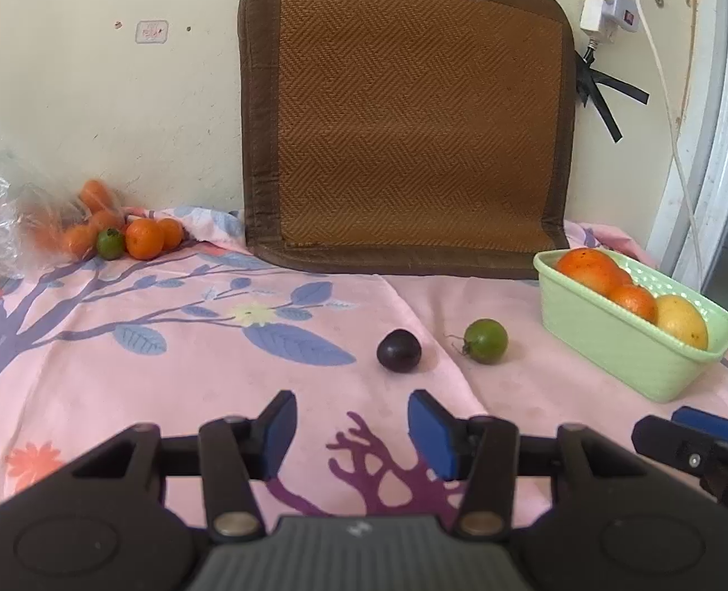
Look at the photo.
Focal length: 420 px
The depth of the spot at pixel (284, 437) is 5 inches.
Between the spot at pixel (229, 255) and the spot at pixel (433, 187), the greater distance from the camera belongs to the spot at pixel (433, 187).
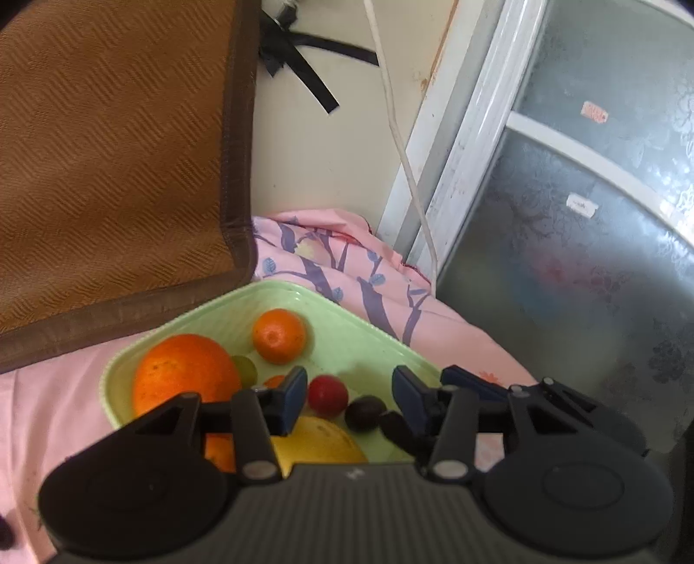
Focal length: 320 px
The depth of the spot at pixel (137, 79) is 7 inches.
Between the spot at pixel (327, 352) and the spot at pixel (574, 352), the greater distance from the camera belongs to the spot at pixel (574, 352).
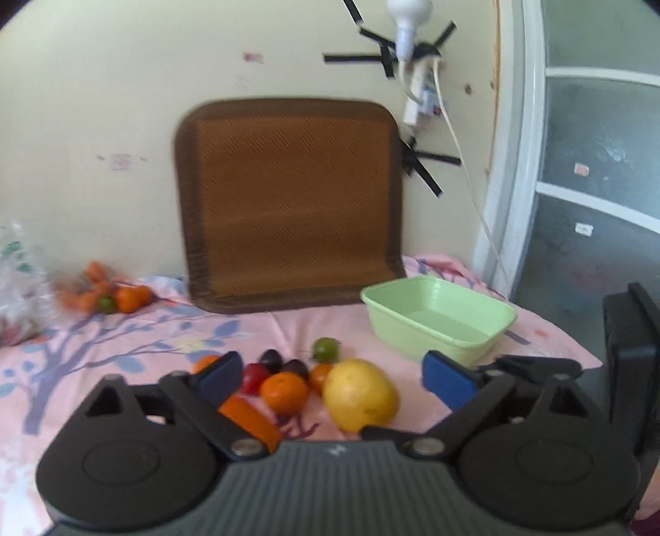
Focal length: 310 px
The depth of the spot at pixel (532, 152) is 21 inches.
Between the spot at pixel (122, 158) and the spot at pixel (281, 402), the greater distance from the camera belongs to the spot at pixel (122, 158).
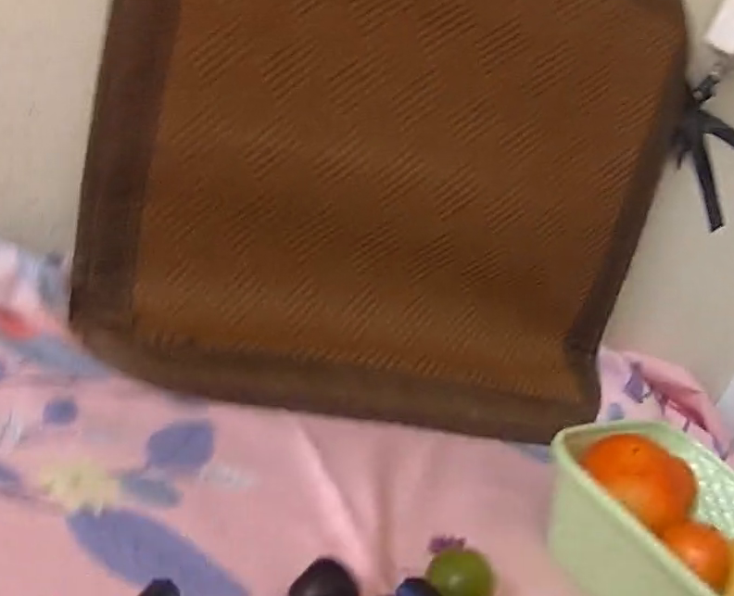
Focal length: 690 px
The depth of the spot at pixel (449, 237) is 18 inches.
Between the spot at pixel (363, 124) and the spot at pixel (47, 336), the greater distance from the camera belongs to the spot at pixel (363, 124).
